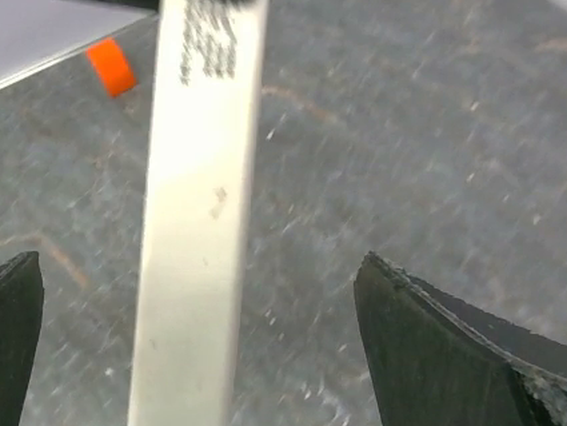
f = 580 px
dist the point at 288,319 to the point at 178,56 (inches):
12.8
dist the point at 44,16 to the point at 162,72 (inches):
24.4
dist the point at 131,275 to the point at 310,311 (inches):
6.0
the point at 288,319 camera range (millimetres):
450
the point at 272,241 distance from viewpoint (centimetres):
48.8
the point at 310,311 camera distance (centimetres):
45.3
